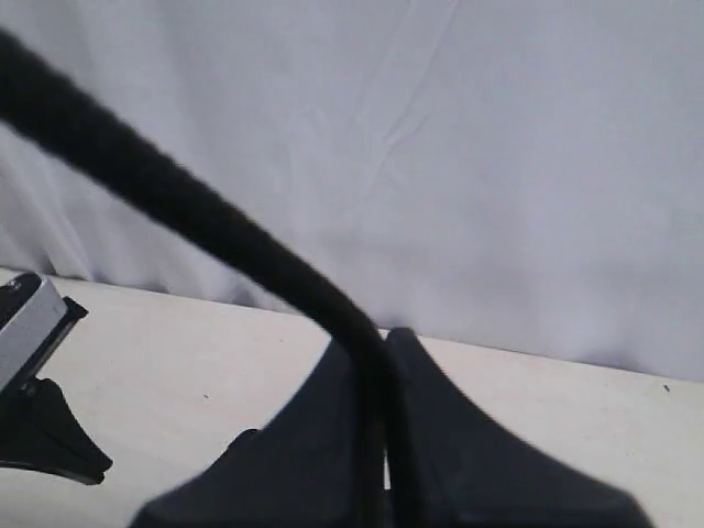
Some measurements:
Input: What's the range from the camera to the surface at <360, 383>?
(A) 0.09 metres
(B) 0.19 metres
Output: (A)
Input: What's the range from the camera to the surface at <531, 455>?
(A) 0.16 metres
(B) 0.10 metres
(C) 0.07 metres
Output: (C)
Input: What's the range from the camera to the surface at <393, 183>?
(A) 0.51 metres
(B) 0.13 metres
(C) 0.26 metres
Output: (A)
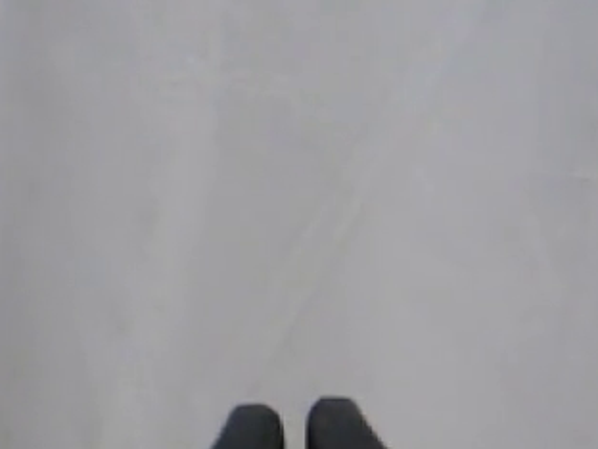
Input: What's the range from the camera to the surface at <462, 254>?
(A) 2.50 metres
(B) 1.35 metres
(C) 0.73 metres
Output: (C)
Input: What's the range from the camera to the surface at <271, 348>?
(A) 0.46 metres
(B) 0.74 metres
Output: (B)
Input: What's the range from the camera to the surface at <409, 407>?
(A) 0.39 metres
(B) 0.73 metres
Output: (B)
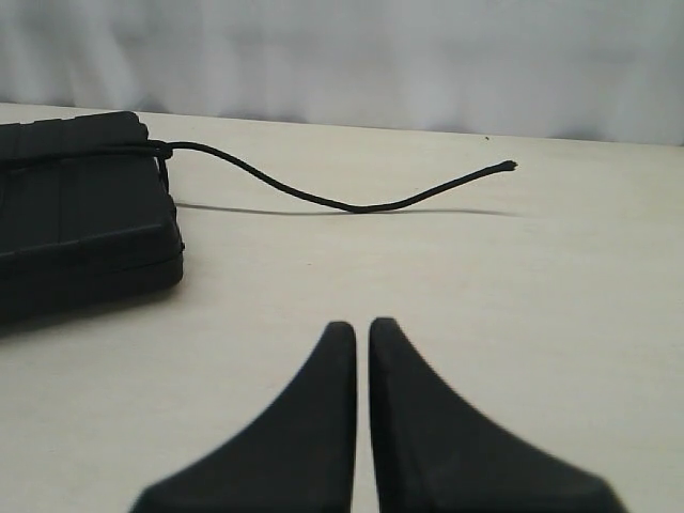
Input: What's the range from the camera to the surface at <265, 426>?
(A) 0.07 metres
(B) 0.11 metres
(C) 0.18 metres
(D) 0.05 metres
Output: (A)
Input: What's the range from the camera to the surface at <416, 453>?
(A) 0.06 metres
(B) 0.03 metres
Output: (A)
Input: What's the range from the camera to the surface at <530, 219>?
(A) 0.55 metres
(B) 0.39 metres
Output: (A)
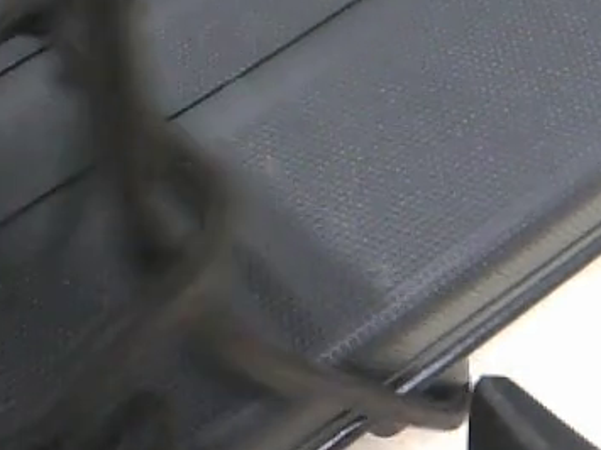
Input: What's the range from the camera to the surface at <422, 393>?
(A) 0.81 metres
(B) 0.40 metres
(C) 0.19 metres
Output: (C)
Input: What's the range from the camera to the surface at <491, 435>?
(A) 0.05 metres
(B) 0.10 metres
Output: (B)
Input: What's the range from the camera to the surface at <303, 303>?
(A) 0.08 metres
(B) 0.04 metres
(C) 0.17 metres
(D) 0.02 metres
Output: (C)
